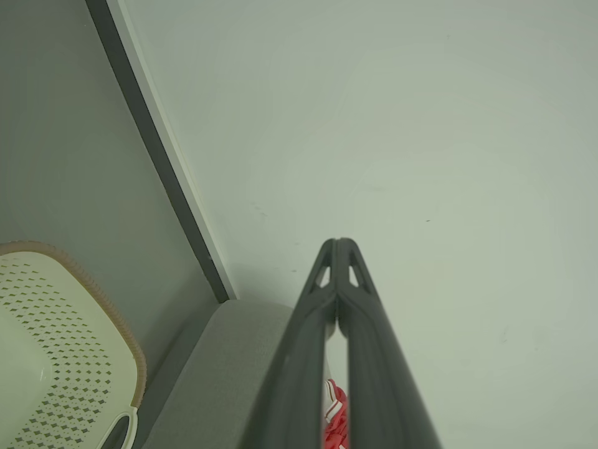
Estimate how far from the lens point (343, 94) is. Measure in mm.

548

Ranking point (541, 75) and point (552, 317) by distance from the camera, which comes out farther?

point (552, 317)

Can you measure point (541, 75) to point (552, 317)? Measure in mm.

543

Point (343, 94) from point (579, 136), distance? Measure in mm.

435

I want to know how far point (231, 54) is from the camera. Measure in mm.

542

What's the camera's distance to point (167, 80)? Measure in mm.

581

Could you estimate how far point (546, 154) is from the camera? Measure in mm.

509

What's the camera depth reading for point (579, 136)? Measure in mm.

479

